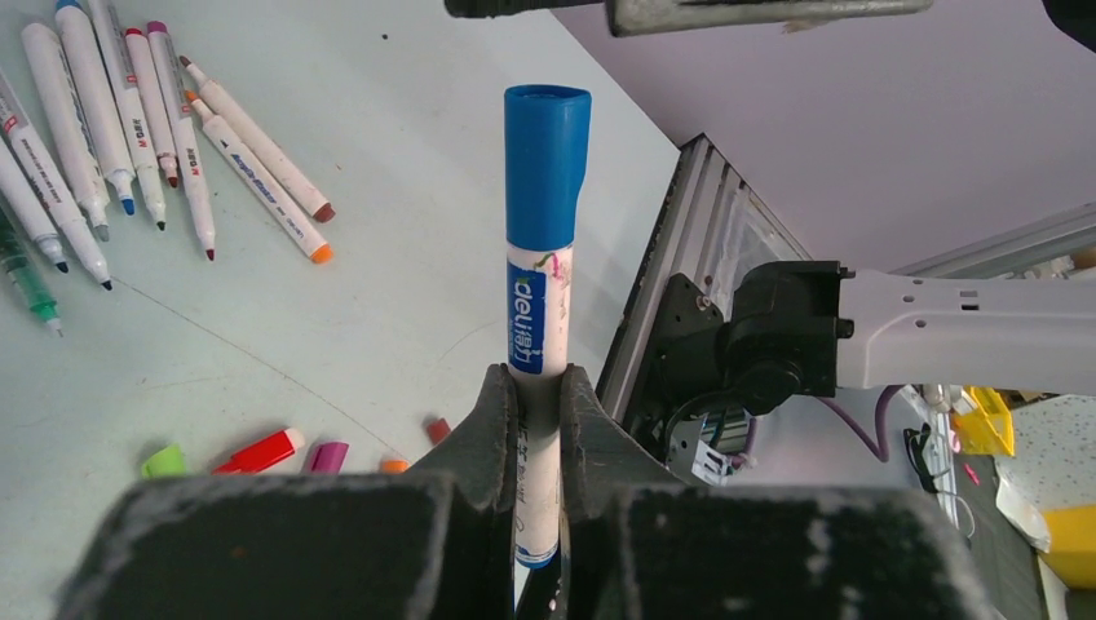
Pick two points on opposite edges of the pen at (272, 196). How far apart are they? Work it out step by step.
Actual size ~ 11.1 cm
Edge pixels: (186, 95), (327, 260)
Size in the image = sqrt((327 - 186)**2 + (260 - 95)**2) = 217 px
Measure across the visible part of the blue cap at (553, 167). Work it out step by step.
Actual size ~ 1.6 cm
Edge pixels: (505, 167), (584, 167)
Size in the image = 584 - 505 = 79 px
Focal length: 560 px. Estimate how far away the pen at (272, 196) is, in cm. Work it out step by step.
Depth = focal length * actual size / size in the image = 560 * 11.1 / 217 = 28.6 cm
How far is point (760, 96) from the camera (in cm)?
58.5
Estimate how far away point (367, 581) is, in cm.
3.1
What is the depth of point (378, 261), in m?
0.334
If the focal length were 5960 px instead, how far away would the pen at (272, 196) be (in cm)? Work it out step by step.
Depth = focal length * actual size / size in the image = 5960 * 11.1 / 217 = 304.9 cm
